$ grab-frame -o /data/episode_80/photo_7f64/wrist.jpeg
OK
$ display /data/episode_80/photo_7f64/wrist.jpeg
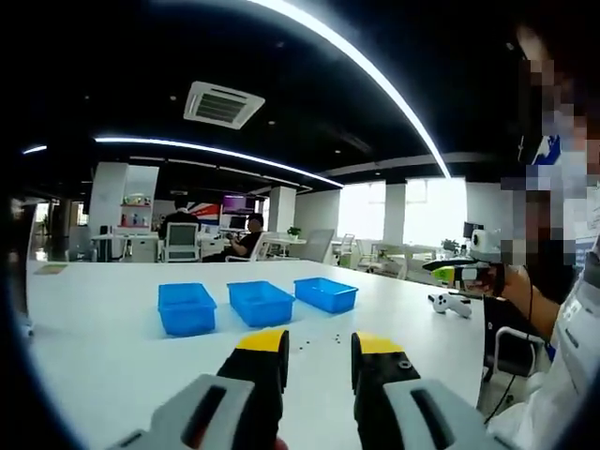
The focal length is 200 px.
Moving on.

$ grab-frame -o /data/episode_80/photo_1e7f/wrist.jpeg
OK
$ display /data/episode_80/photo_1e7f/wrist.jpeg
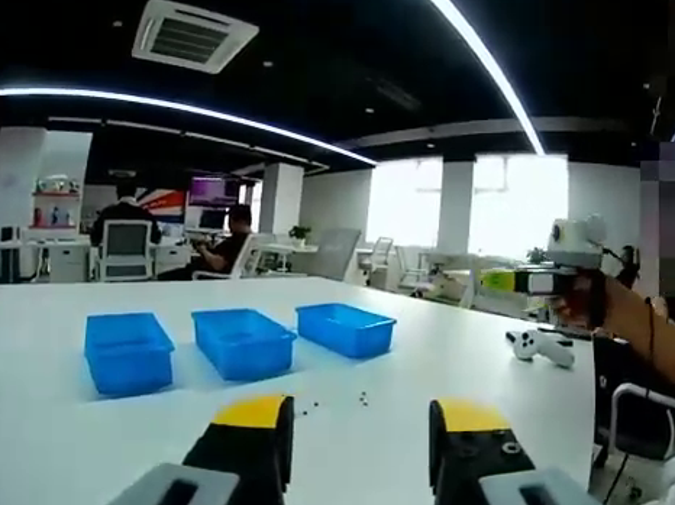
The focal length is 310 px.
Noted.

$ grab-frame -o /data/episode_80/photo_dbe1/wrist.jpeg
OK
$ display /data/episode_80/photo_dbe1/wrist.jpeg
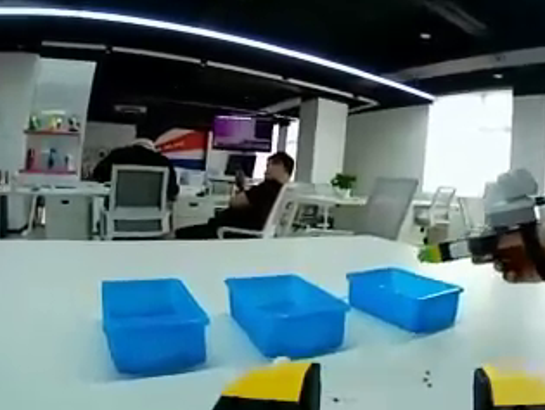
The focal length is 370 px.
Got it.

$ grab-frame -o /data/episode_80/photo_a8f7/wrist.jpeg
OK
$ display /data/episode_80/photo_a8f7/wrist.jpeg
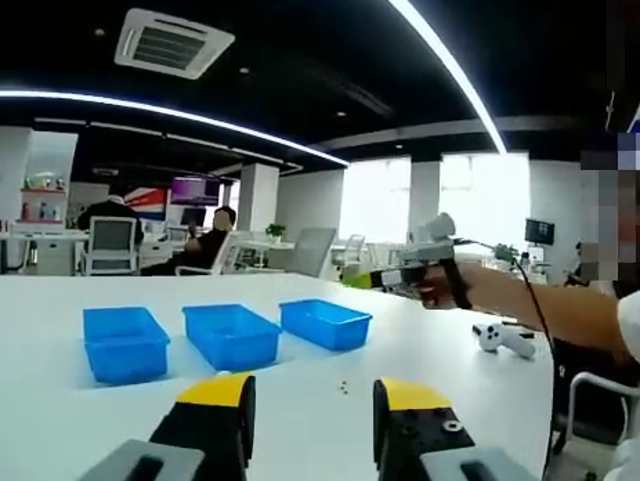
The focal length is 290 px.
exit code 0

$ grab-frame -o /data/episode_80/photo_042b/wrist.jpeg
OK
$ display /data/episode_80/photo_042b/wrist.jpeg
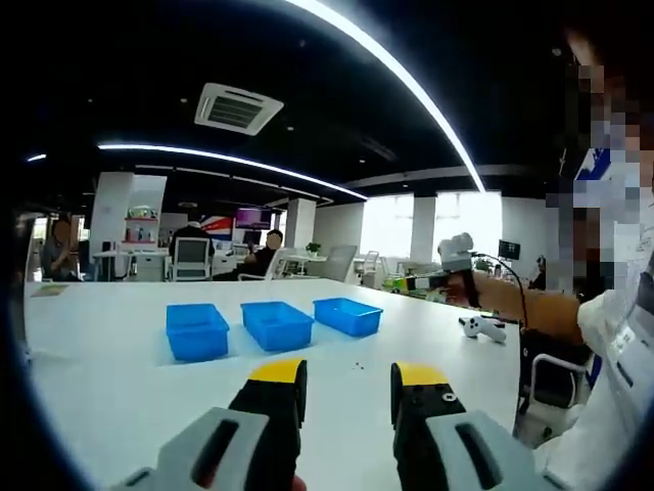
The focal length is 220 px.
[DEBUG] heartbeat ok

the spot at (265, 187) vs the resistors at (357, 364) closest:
the resistors at (357, 364)
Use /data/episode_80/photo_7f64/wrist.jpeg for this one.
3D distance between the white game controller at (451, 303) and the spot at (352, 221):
4.8 m
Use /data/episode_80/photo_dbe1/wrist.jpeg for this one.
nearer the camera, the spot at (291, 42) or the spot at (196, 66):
the spot at (291, 42)
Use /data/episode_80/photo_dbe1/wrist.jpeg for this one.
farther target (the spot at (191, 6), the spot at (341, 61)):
the spot at (341, 61)
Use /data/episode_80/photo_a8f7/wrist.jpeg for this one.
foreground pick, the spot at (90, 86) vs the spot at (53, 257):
the spot at (53, 257)
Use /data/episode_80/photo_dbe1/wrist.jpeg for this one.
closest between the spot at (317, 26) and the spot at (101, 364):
the spot at (101, 364)
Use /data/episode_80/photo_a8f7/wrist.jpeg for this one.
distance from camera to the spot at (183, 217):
3.3 m
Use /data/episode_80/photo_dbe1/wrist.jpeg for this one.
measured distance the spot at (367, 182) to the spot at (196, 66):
3.1 m
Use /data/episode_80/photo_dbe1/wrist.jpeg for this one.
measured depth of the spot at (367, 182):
5.4 m
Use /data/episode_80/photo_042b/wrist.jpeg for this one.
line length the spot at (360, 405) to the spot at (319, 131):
3.2 m
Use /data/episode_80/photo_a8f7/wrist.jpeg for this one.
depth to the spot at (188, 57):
2.0 m
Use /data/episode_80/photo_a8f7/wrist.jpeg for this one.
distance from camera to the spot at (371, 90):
3.1 m
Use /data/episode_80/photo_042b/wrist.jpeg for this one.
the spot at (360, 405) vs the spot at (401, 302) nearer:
the spot at (360, 405)
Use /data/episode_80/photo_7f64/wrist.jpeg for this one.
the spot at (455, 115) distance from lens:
1.9 m
